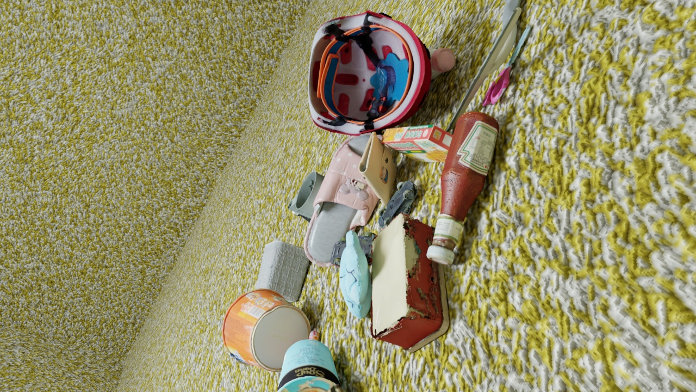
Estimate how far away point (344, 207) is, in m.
0.90
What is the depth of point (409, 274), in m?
0.63
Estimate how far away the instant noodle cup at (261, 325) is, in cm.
93.7
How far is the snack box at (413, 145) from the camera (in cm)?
77.4
